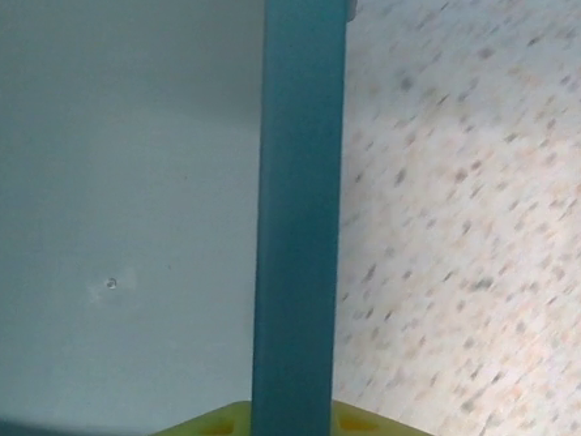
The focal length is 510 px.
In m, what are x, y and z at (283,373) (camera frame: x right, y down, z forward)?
(-0.001, 0.019, 0.061)

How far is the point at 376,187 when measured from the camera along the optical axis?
179mm

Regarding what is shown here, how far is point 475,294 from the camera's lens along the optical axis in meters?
0.18

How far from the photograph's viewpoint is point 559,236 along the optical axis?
0.18 meters

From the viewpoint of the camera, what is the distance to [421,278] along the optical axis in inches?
7.08

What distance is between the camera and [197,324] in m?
0.17

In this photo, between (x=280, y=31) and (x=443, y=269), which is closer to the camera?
(x=280, y=31)

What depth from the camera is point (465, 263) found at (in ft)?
0.59

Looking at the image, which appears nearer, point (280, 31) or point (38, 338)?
point (280, 31)

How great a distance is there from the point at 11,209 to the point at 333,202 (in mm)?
146

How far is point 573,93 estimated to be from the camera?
0.17 metres

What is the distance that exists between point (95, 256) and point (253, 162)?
0.06 m

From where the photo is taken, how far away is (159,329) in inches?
6.61

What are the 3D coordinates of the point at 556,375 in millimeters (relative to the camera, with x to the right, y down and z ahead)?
(93, 55, 179)

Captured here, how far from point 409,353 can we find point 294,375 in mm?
130

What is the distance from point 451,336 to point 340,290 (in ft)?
0.14

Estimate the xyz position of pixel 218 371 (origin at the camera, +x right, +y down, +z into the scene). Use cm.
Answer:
(-2.4, 5.1, 16.8)

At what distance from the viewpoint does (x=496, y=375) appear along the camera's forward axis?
180mm

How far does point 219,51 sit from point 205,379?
0.11 meters

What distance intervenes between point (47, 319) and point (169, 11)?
0.360 ft

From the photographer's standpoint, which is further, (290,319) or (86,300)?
(86,300)
